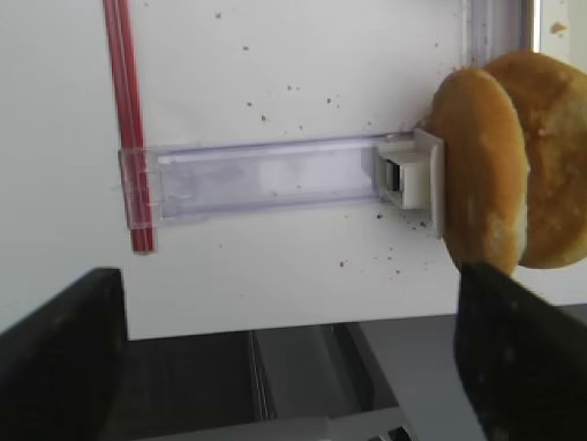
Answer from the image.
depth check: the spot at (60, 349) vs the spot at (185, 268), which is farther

spot at (185, 268)

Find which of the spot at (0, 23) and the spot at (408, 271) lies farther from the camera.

spot at (408, 271)

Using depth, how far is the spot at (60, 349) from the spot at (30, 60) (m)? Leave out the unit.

0.203

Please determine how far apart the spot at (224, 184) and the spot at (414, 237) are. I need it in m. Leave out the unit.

0.102

